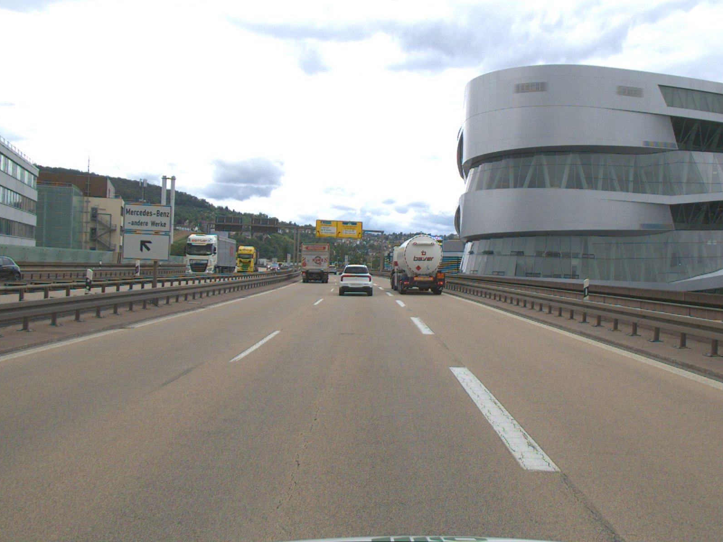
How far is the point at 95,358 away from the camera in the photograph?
475 inches

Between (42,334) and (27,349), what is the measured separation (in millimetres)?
1748

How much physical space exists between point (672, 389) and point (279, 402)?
521 centimetres

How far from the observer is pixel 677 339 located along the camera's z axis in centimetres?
1545

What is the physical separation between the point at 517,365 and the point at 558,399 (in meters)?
3.18

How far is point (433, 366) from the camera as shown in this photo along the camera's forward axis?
11.6 meters

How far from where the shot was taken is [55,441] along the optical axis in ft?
21.5

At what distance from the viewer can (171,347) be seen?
1386 centimetres

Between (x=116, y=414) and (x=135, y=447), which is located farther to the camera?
(x=116, y=414)

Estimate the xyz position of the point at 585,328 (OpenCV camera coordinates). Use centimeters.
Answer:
(575, 140, 1852)

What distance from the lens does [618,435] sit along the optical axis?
687 cm

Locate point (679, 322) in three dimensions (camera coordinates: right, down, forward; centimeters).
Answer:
(609, 95, 1376)

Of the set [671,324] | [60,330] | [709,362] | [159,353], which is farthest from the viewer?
[60,330]

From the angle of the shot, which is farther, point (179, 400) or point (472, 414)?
point (179, 400)

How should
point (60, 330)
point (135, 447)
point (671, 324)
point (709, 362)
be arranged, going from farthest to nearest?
point (60, 330) > point (671, 324) > point (709, 362) > point (135, 447)

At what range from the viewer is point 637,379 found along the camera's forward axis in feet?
34.2

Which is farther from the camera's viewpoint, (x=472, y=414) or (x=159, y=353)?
(x=159, y=353)

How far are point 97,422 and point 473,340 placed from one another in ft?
32.4

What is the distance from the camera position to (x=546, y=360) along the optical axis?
12.5 metres

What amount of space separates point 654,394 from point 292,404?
15.1 ft

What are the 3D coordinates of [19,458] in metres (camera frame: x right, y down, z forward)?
(-2.73, 1.42, 5.94)

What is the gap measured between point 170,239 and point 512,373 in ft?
55.9

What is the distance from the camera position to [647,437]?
6.74 m
